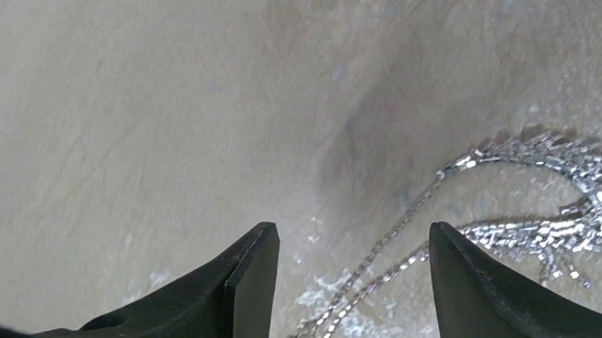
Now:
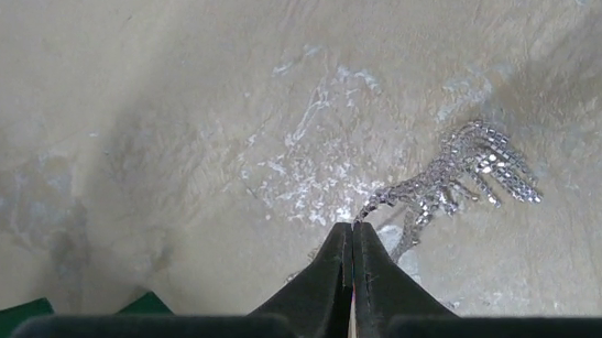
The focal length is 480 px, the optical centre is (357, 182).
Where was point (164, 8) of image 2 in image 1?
out of view
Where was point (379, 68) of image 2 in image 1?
hidden
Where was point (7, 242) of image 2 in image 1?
out of view
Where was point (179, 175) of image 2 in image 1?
out of view
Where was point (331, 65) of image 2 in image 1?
hidden
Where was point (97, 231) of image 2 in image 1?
out of view
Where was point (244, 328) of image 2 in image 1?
on the gripper
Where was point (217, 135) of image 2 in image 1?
out of view
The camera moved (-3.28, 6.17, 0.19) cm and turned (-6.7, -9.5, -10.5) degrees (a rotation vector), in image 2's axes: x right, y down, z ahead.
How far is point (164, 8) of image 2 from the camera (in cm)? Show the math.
In image 1: out of view, so can't triangulate
Depth ≈ 23.4 cm
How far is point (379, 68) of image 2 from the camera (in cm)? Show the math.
In image 1: hidden, so can't triangulate
Depth ≈ 20.3 cm
